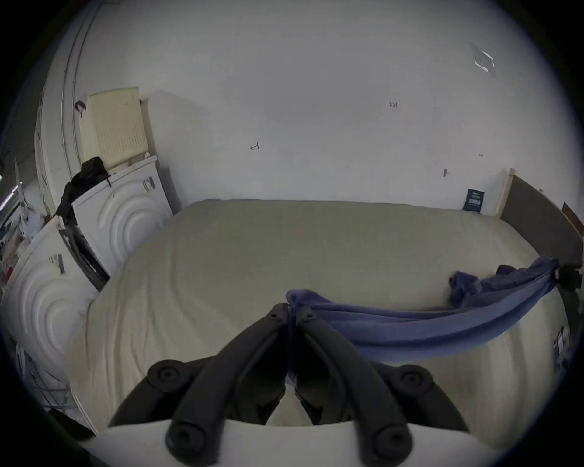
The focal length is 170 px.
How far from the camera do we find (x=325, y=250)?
48.7 centimetres

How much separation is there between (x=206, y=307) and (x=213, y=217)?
47.3 centimetres

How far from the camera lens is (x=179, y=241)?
1.890 feet

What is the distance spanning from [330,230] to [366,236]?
0.123 m

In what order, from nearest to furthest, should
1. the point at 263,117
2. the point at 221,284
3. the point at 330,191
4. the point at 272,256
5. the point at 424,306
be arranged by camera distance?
the point at 424,306 < the point at 221,284 < the point at 272,256 < the point at 263,117 < the point at 330,191

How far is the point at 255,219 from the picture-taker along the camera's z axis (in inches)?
26.57

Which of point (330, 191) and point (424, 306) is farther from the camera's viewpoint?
point (330, 191)

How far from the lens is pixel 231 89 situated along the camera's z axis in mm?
576

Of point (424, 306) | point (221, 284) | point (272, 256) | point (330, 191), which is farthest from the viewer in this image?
point (330, 191)

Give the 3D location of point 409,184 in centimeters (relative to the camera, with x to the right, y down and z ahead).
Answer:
(57.9, -24.5, 70.5)

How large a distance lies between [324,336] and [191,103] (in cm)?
105.5

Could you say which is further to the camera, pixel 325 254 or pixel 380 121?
pixel 380 121

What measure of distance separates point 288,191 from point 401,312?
715 millimetres

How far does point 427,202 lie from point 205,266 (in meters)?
1.047

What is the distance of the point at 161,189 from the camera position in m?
0.796

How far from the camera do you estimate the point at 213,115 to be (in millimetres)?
660

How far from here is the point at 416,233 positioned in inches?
20.37

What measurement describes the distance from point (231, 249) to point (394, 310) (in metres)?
0.474

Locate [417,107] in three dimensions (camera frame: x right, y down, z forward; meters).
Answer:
(0.549, -0.557, 0.488)

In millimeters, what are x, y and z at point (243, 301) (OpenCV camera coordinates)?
(-110, 150, 356)

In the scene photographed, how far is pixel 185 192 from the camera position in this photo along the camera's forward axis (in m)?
0.942

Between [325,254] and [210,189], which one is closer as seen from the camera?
[325,254]

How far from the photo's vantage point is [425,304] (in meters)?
0.293
